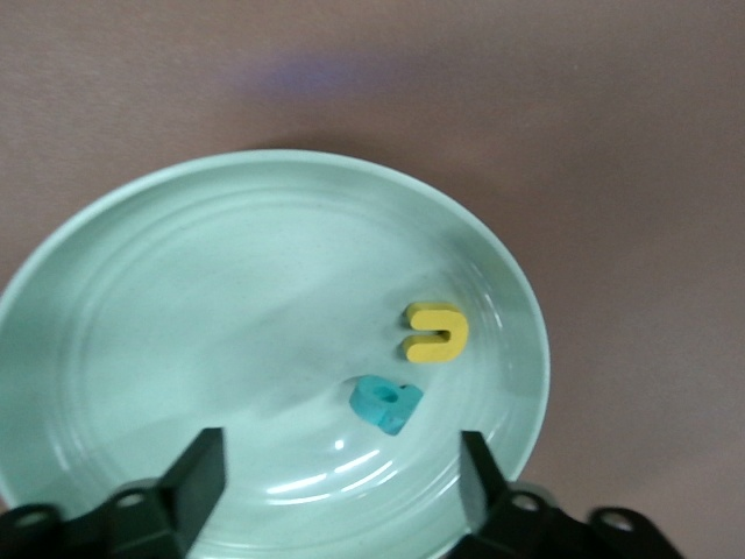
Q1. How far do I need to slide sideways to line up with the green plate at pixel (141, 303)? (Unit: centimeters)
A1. 7.1 left

